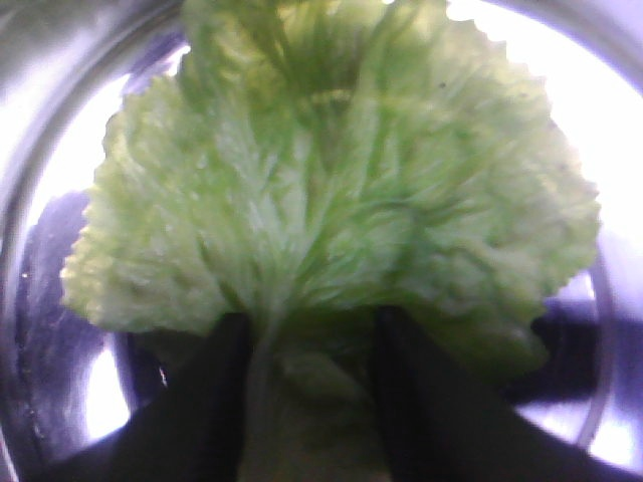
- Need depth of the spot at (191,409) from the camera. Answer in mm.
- Its depth is about 78 mm.
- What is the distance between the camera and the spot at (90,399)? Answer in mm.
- It's 127 mm away.
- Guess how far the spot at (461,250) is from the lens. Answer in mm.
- 107 mm.
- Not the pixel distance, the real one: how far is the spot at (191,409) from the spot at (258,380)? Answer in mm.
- I'd say 32 mm.
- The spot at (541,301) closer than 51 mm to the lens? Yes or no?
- no
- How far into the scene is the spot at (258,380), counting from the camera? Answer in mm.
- The depth is 109 mm.
